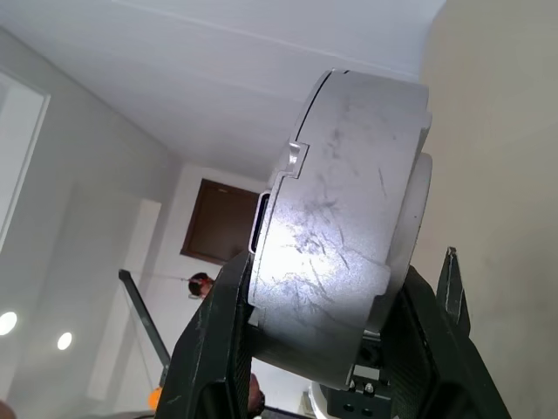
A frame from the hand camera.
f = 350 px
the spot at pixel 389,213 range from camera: 2.7 inches.
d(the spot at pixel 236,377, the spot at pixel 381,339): 1.6 inches.
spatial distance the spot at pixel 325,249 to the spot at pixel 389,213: 0.6 inches.
